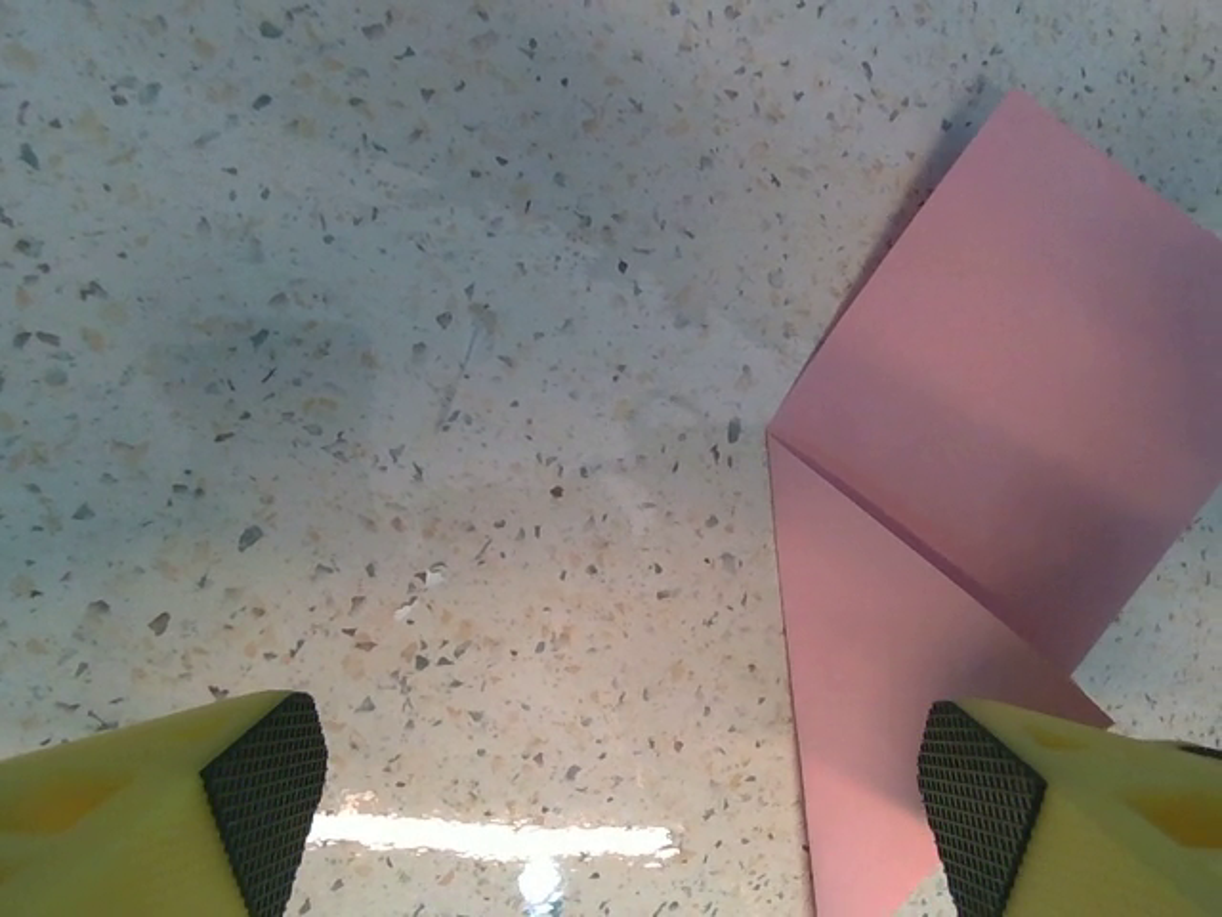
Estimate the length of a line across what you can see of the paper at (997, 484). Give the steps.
Real span ≈ 15.1 cm
Edges: (803, 759), (1186, 219)
Apparent span = √((1186 − 803)² + (759 − 219)²) = 662 px
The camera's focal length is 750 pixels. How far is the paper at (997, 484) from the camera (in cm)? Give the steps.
Distance = focal length × real span / apparent span = 750 × 15.1 / 662 = 17.1 cm
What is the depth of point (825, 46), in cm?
16.0
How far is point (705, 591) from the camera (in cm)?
15.9
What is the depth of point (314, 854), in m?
0.131
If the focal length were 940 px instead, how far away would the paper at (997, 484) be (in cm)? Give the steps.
Distance = focal length × real span / apparent span = 940 × 15.1 / 662 = 21.4 cm
